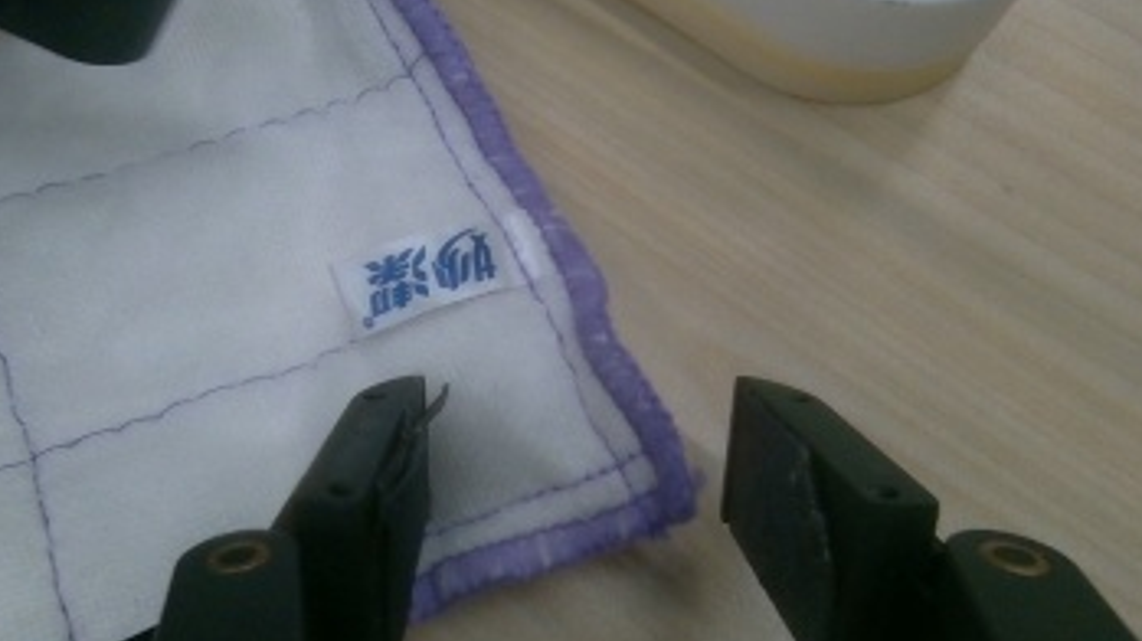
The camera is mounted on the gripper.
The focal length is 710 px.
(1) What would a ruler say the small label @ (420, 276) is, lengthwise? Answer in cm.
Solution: ~3.0 cm
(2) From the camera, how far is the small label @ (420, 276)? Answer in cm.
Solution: ~11.3 cm
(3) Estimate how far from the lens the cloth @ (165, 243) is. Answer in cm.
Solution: ~13.4 cm
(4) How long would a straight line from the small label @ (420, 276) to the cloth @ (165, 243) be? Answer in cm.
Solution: ~5.7 cm
